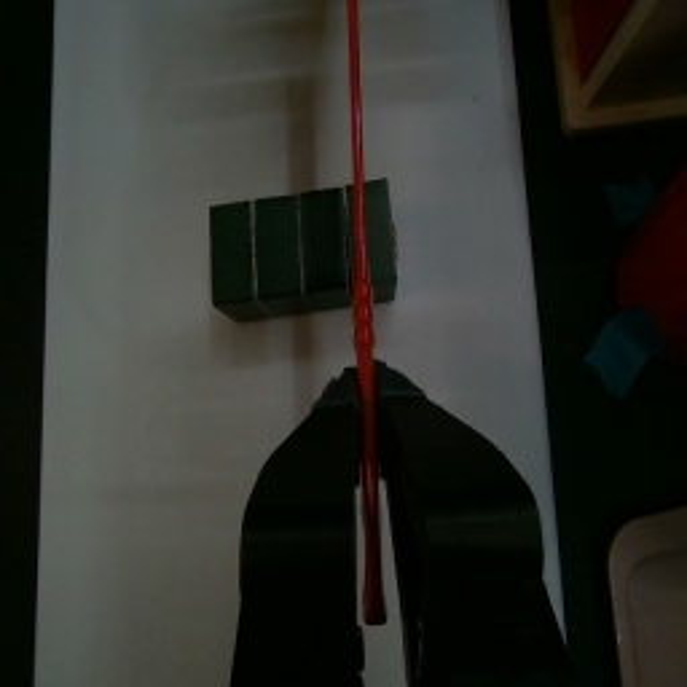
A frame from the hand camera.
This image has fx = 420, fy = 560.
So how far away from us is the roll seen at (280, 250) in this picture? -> The roll seen at (280, 250) has a depth from the camera of 19.7 cm.
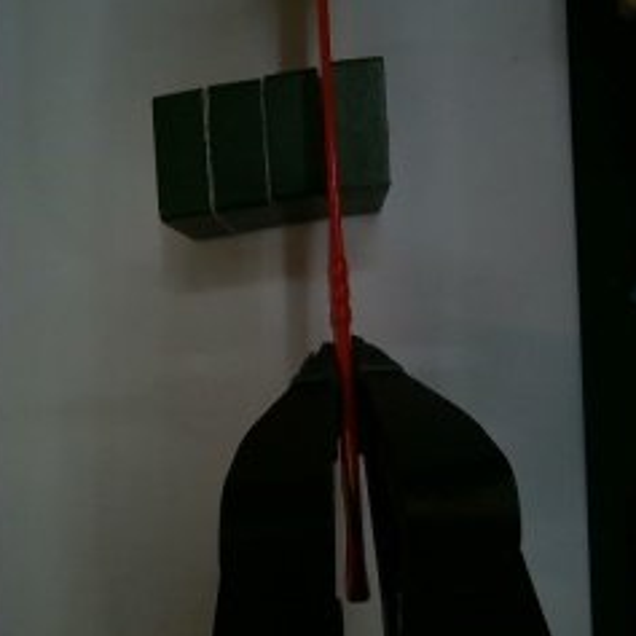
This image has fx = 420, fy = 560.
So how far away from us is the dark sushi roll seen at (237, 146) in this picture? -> The dark sushi roll seen at (237, 146) has a depth from the camera of 15.9 cm.
